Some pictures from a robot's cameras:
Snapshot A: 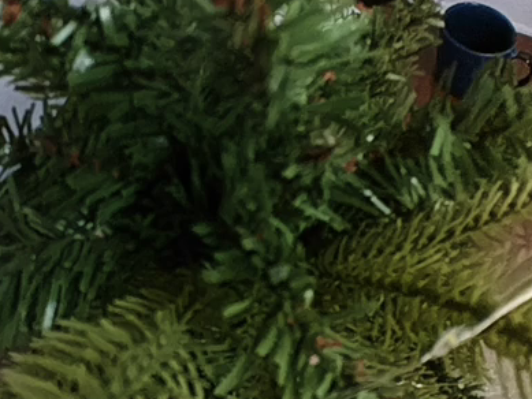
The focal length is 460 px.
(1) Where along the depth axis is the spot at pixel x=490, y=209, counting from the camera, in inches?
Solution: 4.2 inches
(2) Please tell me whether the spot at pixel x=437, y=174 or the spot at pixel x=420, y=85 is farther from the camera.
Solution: the spot at pixel x=420, y=85
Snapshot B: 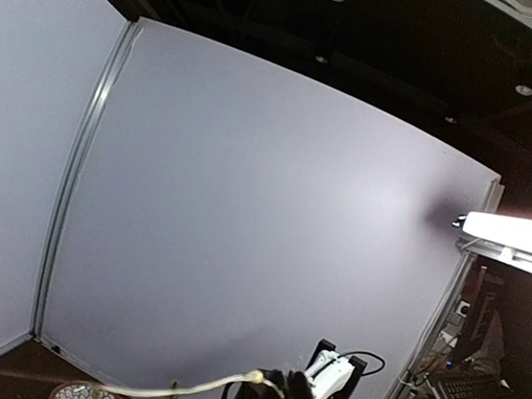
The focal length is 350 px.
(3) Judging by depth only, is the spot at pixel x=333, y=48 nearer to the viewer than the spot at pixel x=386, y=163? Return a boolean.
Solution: false
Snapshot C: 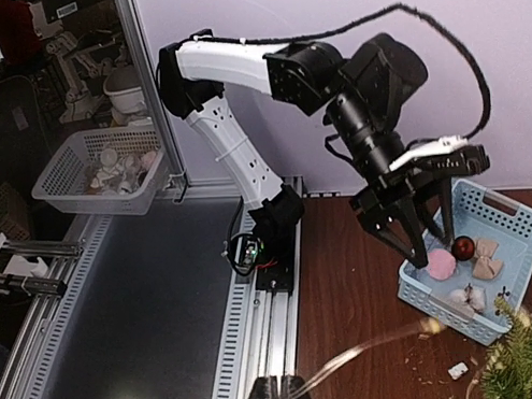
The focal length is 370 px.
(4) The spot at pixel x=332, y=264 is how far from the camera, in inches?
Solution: 26.9 inches
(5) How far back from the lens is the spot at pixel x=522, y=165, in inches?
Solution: 30.4 inches
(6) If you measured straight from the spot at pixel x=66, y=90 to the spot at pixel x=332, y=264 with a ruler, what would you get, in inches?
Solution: 44.1 inches
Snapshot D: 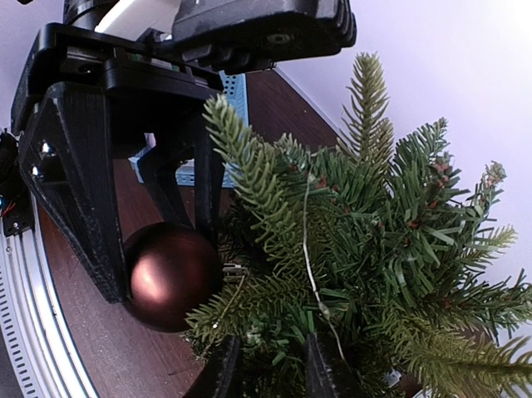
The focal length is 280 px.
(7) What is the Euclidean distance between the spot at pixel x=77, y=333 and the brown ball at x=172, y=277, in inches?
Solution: 15.2 inches
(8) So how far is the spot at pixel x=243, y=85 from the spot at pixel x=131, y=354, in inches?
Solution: 21.8 inches
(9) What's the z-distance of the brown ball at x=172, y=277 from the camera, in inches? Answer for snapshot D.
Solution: 3.8 inches
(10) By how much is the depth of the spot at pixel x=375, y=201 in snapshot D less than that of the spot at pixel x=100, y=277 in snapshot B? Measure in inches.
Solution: 29.6 inches
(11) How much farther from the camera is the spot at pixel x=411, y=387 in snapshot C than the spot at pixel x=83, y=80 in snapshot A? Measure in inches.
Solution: 15.8 inches
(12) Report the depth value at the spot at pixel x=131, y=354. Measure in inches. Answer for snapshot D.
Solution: 13.1 inches
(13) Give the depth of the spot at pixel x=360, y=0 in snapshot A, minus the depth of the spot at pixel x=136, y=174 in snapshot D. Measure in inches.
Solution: -14.6 inches
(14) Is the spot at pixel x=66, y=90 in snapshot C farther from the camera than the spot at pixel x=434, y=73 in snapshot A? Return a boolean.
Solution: true
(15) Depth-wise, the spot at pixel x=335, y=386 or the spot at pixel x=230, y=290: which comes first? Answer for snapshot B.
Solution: the spot at pixel x=335, y=386
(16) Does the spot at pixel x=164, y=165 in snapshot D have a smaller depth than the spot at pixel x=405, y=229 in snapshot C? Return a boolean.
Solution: true
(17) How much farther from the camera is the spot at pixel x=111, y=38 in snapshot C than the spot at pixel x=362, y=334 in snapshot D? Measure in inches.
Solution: 23.3 inches
